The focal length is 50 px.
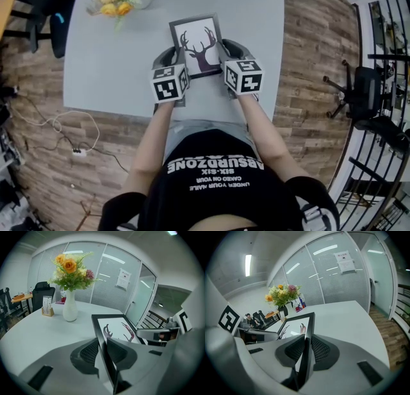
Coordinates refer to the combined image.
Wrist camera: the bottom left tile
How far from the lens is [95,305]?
72.2 centimetres

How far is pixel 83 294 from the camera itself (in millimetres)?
1130

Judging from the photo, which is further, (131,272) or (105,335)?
(131,272)

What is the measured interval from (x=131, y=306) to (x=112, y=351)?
8.524 ft

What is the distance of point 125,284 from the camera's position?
1.085m

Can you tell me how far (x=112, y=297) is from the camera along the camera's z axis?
1228mm

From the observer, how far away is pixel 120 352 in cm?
6.1

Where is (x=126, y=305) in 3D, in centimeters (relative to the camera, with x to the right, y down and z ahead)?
(71.2, -22.8, 135.2)

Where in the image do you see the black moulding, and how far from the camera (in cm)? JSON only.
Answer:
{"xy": [103, 339], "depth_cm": 11.5}

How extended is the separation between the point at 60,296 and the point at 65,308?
4.264 ft

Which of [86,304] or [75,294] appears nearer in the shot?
[86,304]

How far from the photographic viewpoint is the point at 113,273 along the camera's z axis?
957mm

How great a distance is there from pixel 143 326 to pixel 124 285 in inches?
71.66

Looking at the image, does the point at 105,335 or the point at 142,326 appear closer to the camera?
the point at 105,335

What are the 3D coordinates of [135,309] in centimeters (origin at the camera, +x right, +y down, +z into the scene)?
(148.2, -15.4, 191.6)

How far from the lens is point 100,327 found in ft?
0.447

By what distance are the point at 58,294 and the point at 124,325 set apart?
1.628 metres

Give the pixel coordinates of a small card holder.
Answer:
[47, 308]

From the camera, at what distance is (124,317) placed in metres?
0.188
